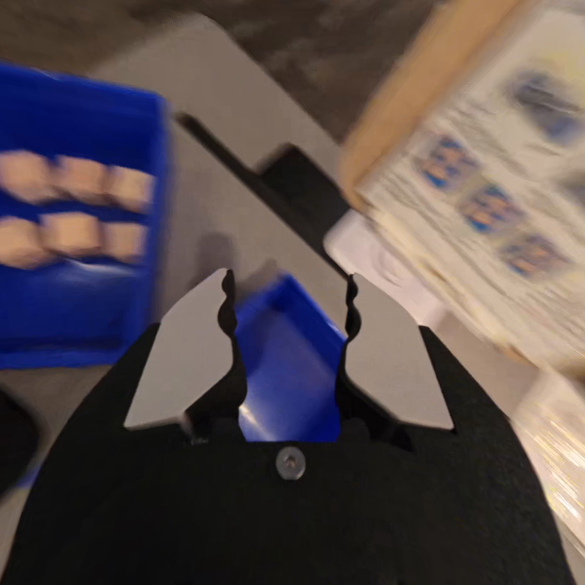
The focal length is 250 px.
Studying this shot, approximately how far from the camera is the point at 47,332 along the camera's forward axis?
29.1 cm

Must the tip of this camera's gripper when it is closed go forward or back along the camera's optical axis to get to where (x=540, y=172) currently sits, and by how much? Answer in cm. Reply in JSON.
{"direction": "forward", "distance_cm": 3.8}

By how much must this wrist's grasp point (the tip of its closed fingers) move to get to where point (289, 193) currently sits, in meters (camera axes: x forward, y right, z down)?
(0.256, -0.004, -0.151)

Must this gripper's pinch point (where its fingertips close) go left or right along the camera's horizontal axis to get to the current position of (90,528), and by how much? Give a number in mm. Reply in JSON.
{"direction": "left", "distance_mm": 33}

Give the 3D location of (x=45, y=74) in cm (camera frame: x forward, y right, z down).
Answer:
(24.6, -24.8, -21.8)

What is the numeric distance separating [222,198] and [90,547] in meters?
0.387

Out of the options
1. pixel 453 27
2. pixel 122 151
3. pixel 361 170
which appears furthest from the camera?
pixel 122 151

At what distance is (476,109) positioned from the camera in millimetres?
179

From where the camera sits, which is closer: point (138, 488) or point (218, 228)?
point (138, 488)

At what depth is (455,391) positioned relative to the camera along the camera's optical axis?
6.7 cm

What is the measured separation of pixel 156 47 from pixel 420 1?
238.0 centimetres

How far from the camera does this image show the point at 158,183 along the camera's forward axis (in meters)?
0.267

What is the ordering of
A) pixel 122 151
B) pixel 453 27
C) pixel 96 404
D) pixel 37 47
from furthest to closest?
pixel 37 47 → pixel 122 151 → pixel 453 27 → pixel 96 404

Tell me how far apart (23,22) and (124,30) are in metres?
0.389

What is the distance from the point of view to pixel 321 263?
1.285ft

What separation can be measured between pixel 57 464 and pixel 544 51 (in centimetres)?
28.8

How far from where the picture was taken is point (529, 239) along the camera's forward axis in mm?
208

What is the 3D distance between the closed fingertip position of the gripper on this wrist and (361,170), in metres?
0.168

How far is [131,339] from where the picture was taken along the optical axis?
0.791 ft

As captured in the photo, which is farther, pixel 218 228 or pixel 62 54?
pixel 62 54

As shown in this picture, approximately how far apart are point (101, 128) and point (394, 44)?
2076 mm

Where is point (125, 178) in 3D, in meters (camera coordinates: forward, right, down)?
(0.304, -0.206, -0.141)

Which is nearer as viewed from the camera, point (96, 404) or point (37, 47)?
point (96, 404)

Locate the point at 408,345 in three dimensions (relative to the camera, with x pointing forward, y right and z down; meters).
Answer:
(0.082, 0.039, 0.018)

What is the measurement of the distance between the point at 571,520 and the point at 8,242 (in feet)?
2.994

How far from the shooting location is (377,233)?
0.849 ft

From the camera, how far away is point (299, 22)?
142.2cm
